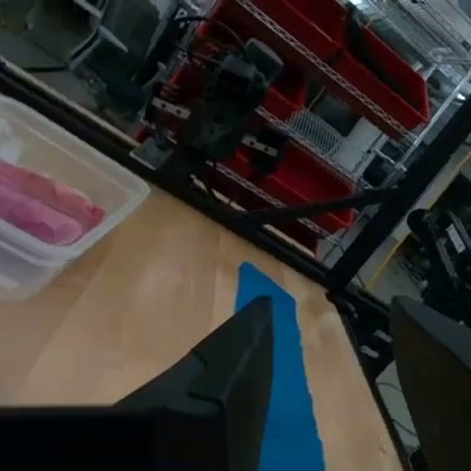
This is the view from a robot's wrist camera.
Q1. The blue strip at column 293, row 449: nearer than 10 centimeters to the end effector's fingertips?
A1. no

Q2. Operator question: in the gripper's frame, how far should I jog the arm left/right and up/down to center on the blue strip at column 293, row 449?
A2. left by 1.2 centimeters, down by 24.4 centimeters

